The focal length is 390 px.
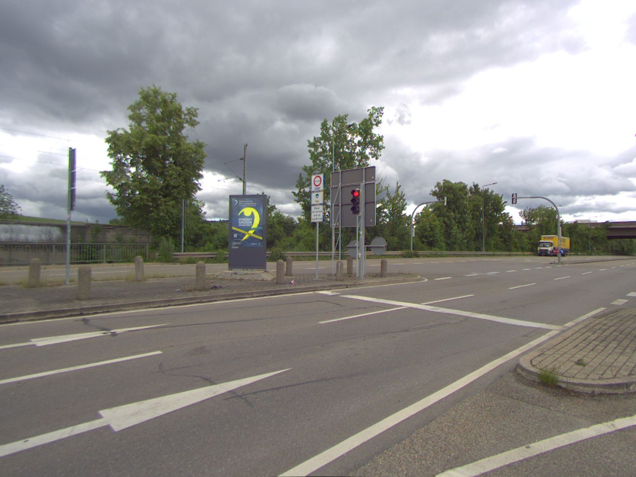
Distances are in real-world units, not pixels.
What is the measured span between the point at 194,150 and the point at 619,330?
24182mm

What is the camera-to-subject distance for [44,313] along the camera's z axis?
286 inches

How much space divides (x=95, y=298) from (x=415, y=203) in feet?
135

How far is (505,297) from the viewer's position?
420 inches

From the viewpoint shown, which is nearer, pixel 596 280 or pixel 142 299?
pixel 142 299

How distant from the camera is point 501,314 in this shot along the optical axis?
805cm

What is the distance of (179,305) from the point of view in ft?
27.5

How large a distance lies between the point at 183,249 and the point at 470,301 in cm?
1829

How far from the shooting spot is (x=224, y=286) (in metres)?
10.8

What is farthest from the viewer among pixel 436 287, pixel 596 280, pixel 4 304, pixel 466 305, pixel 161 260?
pixel 161 260

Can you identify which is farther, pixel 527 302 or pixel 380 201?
pixel 380 201

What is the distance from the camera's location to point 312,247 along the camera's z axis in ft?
113

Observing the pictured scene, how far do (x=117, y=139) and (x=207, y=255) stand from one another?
26.6 feet

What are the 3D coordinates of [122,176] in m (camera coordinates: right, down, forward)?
(-11.01, -3.34, 22.20)

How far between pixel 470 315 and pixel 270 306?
13.7ft

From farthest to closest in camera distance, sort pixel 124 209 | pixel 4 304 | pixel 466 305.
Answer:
pixel 124 209, pixel 466 305, pixel 4 304

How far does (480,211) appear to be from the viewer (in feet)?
207

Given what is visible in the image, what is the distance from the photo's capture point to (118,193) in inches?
966

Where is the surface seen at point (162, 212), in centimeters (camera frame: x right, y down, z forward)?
(-936, -148, 2367)

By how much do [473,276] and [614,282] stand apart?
551 centimetres

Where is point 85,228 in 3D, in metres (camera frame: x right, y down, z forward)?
(-15.56, -0.65, 26.33)

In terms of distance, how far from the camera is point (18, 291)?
8973 millimetres

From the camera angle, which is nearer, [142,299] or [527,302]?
[142,299]
